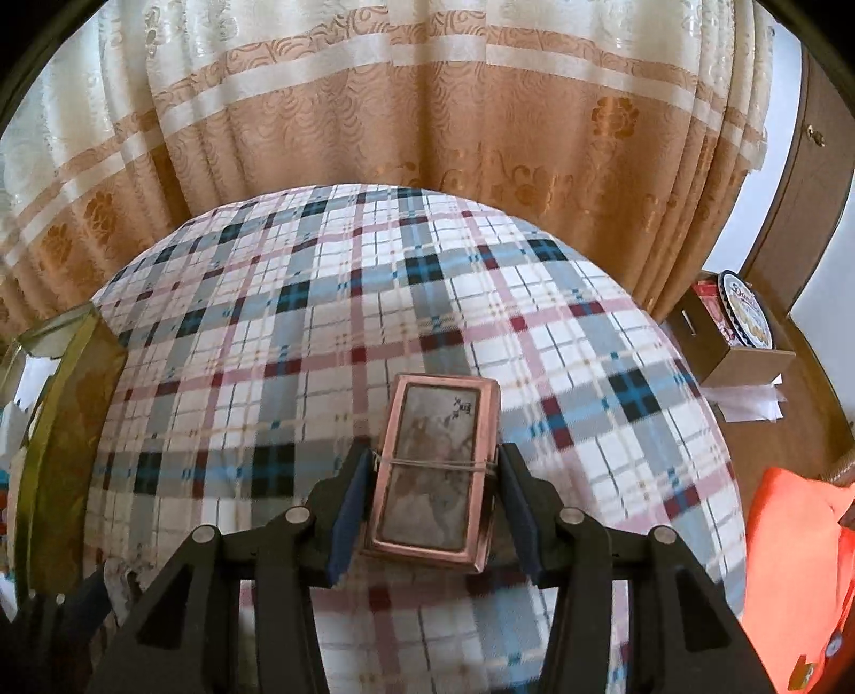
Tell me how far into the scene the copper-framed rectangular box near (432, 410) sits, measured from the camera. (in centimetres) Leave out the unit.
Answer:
12.2
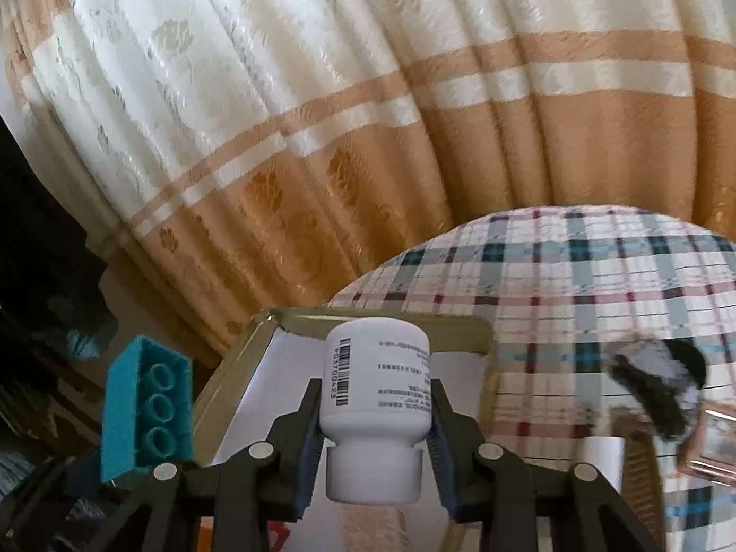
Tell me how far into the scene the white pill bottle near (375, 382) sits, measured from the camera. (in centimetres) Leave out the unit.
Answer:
9.1
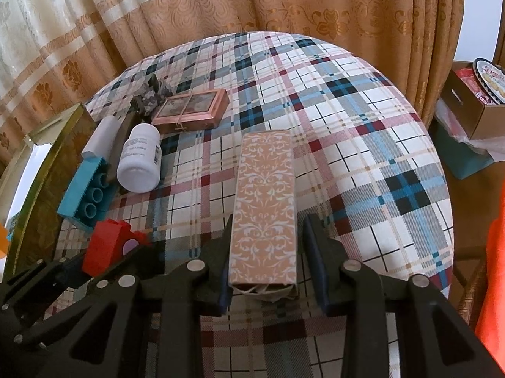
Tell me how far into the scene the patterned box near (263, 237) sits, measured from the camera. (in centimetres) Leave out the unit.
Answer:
8.2
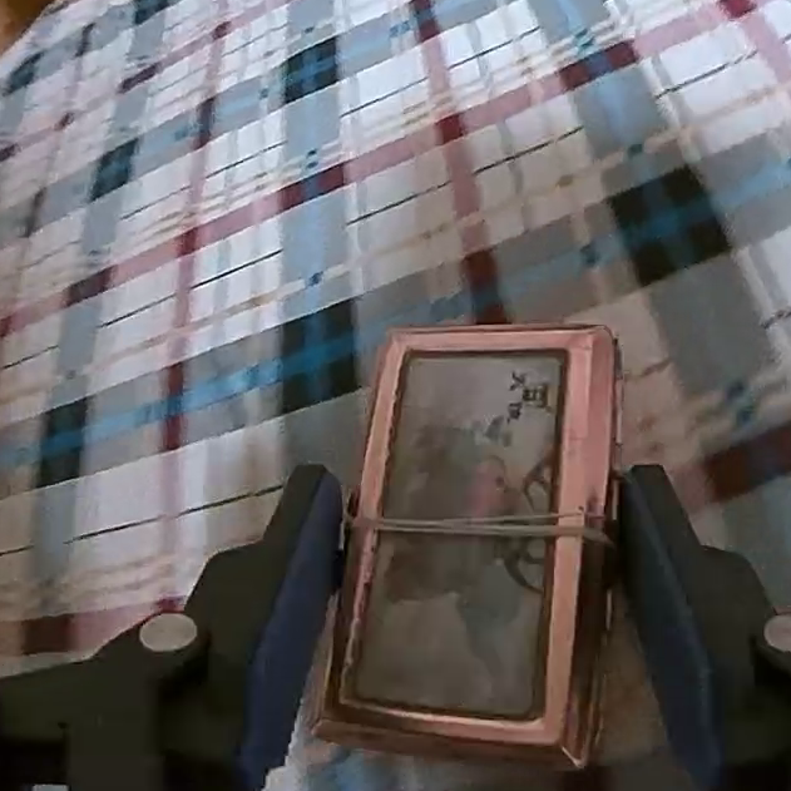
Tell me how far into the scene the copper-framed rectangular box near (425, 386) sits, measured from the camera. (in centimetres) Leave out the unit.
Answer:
12.9
